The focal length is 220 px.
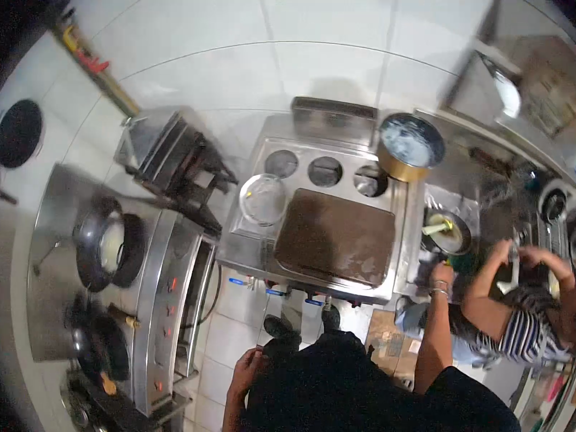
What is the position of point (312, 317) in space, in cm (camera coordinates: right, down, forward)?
(17.2, 72.6, 146.7)

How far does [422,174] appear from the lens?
27.69 inches

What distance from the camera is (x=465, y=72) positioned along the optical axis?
0.441 m

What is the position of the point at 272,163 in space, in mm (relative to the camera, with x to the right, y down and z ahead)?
(-74, -254, 1049)

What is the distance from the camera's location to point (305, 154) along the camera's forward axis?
0.812 meters

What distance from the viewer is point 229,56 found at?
74.2 centimetres

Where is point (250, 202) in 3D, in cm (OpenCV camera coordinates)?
(-13.1, -4.7, 77.2)

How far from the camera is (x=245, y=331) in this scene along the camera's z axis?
1494mm

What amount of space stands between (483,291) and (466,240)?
0.898 feet

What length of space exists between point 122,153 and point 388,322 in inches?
76.33

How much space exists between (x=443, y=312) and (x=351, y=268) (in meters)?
0.293

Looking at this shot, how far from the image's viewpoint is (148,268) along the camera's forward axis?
3.123 feet

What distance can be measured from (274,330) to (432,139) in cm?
147.4

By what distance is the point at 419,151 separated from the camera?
0.684 metres

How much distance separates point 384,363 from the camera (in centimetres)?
122.1

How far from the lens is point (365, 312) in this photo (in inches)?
55.52

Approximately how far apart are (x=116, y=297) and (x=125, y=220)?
0.422 metres
